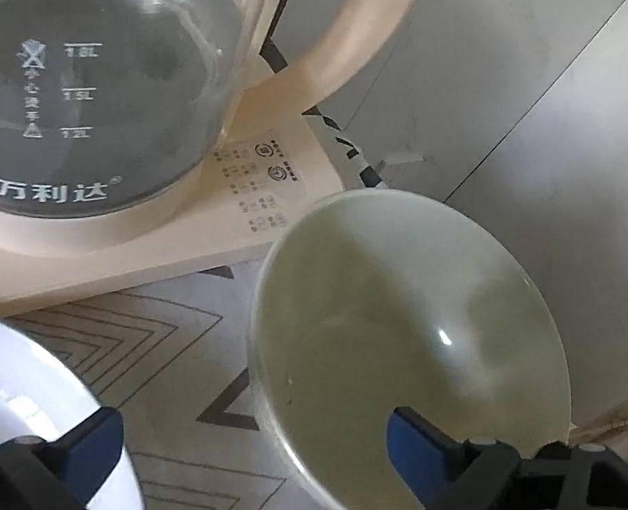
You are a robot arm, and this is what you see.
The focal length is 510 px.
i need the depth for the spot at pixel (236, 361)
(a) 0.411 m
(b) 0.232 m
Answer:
b
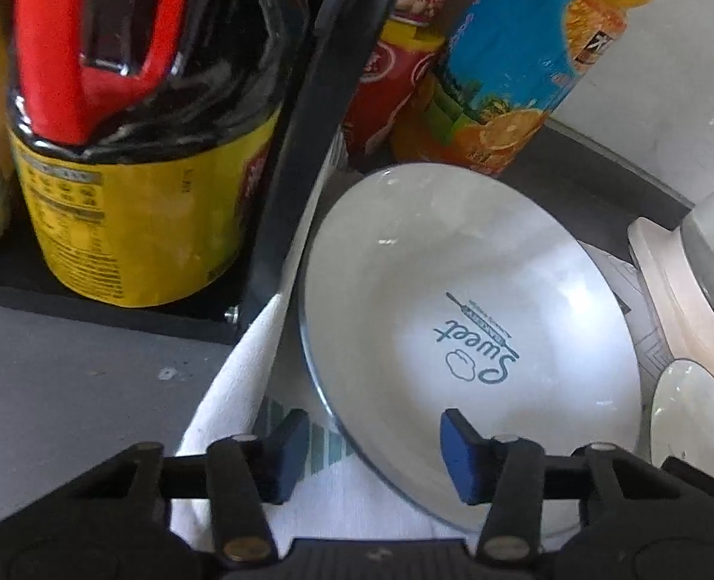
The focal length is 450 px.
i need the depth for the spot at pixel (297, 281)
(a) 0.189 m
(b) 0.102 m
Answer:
a
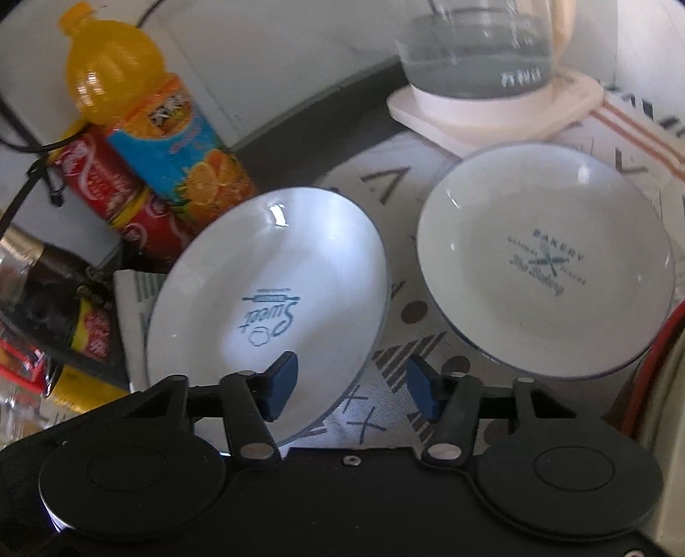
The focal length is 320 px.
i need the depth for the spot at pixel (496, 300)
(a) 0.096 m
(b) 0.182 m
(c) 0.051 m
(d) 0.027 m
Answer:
b
